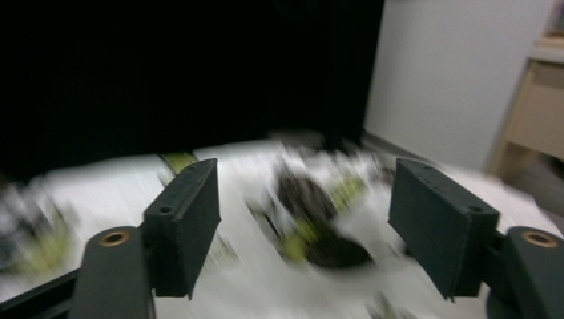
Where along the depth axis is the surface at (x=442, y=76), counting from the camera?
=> The surface at (x=442, y=76) sits about 136.4 cm away.
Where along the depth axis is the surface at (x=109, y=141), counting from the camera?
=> The surface at (x=109, y=141) sits about 115.5 cm away.
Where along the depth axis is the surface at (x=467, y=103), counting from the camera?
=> The surface at (x=467, y=103) sits about 131.5 cm away.
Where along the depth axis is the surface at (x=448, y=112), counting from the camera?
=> The surface at (x=448, y=112) sits about 140.1 cm away.
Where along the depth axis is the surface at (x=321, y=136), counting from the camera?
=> The surface at (x=321, y=136) sits about 188.3 cm away.
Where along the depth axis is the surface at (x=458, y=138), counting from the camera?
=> The surface at (x=458, y=138) sits about 140.7 cm away.
